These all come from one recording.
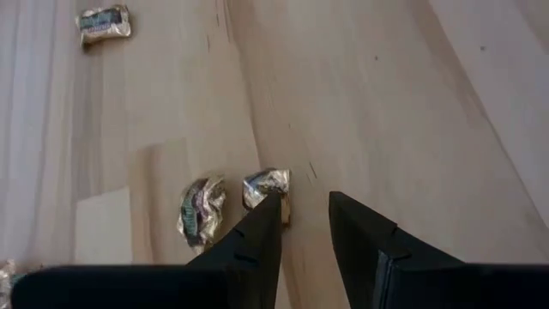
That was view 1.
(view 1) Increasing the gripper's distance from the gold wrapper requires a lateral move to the right.
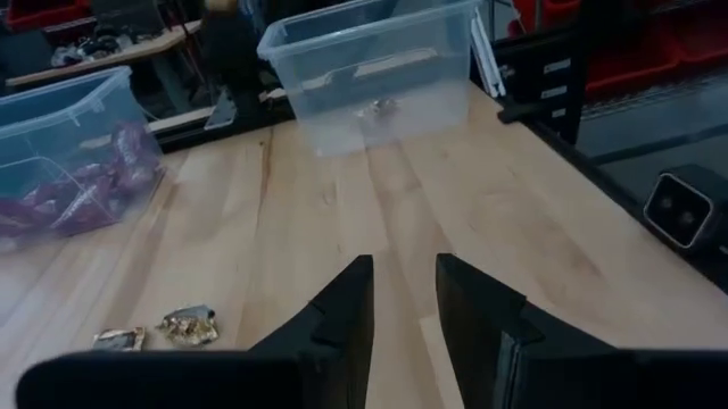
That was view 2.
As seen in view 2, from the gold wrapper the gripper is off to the right.
